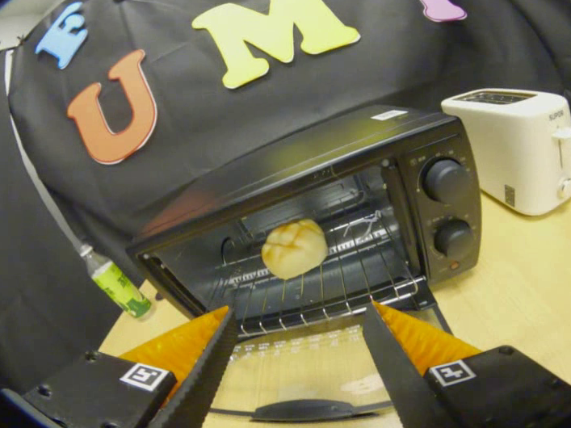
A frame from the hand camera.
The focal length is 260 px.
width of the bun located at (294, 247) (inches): 2.7
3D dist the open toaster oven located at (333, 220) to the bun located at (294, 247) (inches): 6.7
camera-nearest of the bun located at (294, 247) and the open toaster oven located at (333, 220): bun
